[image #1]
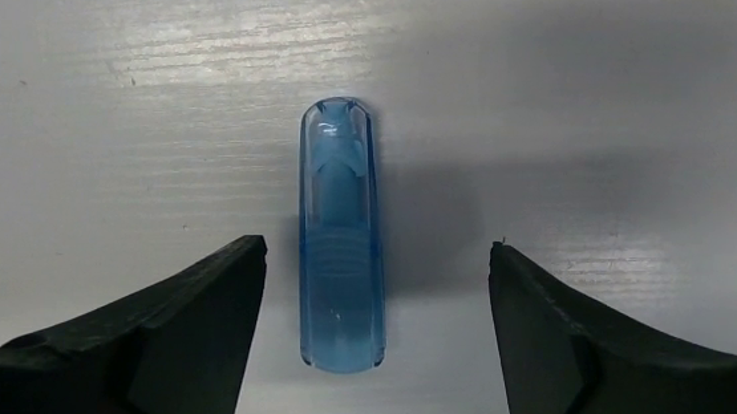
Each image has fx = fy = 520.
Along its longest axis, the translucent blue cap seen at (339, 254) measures 84 mm.
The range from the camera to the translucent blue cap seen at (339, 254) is 153 mm.
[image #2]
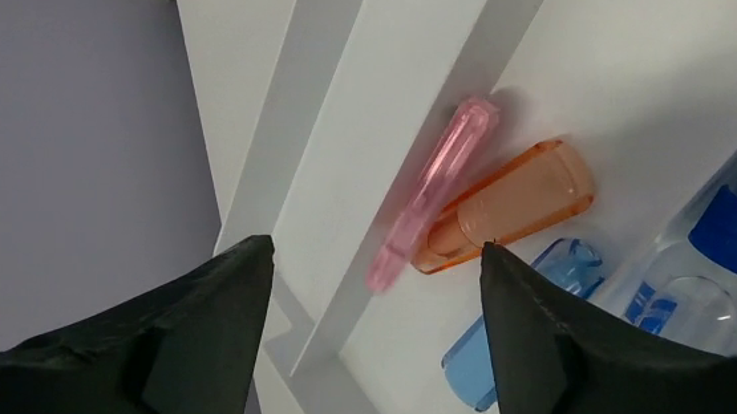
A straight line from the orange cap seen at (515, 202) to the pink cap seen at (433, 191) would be 32 mm long.
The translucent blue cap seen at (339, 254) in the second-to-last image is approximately 24 mm in width.
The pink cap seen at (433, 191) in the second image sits 198 mm from the camera.
